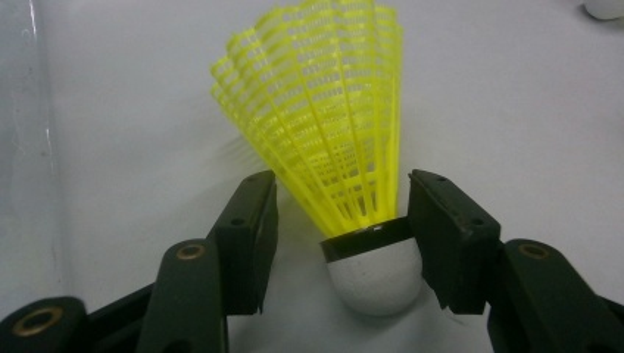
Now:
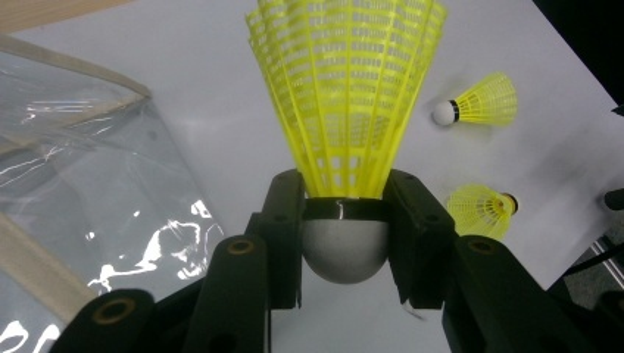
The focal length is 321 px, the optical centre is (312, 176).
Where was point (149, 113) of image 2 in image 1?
out of view
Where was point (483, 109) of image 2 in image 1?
out of view
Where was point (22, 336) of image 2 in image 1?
out of view
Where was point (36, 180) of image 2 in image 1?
out of view
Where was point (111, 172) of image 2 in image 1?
out of view
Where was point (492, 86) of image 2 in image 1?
out of view
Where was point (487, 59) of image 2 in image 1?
out of view
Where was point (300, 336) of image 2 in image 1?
out of view
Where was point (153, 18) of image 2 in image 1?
out of view
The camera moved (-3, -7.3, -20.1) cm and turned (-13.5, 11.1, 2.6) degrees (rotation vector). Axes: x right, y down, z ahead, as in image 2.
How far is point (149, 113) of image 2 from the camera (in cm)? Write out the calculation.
Same point in image 1: out of view, so can't triangulate
Depth by eye ≈ 30.6 cm
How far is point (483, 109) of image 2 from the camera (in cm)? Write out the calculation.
Same point in image 1: out of view, so can't triangulate
Depth by eye ≈ 35.5 cm
